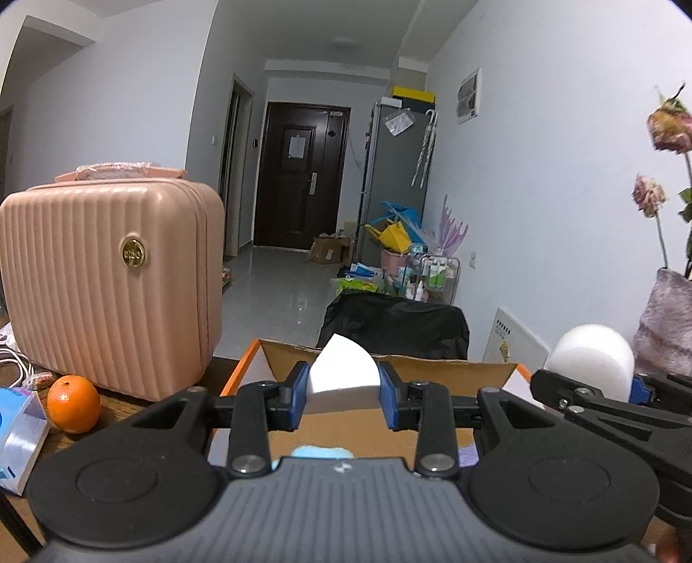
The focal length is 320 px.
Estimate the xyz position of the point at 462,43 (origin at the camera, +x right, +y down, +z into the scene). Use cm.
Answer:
(90.1, -187.3, 181.8)

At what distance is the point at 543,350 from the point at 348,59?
13.325ft

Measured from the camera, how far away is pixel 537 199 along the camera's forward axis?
1092 mm

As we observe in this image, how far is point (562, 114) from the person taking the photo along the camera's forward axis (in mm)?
869

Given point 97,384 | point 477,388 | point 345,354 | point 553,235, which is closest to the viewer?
point 345,354

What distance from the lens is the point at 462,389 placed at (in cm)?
37.5

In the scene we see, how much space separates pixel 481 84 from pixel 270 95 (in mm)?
3380

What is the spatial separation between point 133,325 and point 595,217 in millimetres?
1125

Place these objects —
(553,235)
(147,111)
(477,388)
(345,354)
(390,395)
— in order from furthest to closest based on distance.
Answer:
(147,111) > (553,235) > (477,388) > (345,354) > (390,395)

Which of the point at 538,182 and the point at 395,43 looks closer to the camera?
the point at 538,182

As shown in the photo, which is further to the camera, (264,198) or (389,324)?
(264,198)

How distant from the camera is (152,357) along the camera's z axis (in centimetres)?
27.3

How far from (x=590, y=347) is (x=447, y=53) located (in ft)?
9.946

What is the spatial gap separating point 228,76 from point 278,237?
250.3 centimetres

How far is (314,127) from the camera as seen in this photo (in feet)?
13.591

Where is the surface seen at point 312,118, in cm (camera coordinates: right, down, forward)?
(-45.6, -241.5, 409.4)

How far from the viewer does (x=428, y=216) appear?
2.609 metres

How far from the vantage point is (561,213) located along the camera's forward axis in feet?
3.073

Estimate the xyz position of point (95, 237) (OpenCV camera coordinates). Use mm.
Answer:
(-232, -48, 232)

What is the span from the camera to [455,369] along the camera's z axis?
36.6 cm

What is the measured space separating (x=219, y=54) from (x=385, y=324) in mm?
2750

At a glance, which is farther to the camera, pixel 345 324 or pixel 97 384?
pixel 345 324

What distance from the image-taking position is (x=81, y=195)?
0.220 metres
